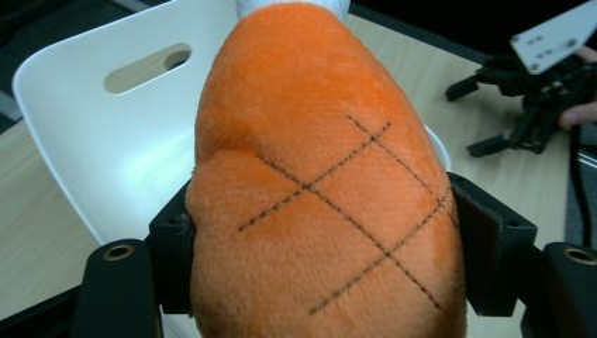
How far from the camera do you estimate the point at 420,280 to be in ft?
0.201

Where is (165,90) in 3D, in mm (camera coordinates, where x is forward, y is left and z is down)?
(301, 131, -77)

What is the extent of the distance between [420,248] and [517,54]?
13.87 inches

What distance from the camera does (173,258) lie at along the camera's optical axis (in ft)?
0.224

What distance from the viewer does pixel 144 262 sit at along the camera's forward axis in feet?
0.202

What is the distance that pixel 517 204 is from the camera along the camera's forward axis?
347mm

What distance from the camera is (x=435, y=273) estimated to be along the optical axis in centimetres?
6.3

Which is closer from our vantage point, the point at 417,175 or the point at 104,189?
the point at 417,175

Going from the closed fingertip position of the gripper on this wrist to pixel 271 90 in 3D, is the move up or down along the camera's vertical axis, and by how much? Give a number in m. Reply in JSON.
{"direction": "up", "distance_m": 0.024}

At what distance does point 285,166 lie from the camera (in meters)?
0.065

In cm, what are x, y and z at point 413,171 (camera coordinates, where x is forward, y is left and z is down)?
(6.8, -2.6, 0.1)

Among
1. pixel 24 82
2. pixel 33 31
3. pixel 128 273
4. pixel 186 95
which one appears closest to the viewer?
pixel 128 273

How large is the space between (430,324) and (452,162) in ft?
1.157

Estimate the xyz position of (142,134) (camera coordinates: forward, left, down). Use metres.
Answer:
(0.315, 0.160, -0.035)

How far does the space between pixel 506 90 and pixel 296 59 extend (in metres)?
0.410

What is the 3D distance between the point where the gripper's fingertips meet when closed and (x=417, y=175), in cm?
4.8

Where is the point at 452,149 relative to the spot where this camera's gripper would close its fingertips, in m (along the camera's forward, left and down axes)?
(0.269, -0.185, -0.030)

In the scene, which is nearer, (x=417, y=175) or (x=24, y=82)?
(x=417, y=175)

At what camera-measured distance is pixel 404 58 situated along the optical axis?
466 mm

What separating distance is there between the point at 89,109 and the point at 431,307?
0.966ft

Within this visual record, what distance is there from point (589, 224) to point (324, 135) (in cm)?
62.2

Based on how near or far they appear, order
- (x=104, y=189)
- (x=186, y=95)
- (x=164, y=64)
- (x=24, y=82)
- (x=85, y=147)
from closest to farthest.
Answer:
(x=24, y=82) → (x=85, y=147) → (x=104, y=189) → (x=186, y=95) → (x=164, y=64)

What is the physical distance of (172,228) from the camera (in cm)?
6.7

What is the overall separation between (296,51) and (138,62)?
0.419 meters

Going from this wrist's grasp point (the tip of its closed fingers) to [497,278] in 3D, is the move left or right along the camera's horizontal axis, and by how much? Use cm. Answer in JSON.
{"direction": "right", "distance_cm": 3.5}

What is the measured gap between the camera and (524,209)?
345 mm

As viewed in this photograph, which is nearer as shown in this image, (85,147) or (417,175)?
(417,175)
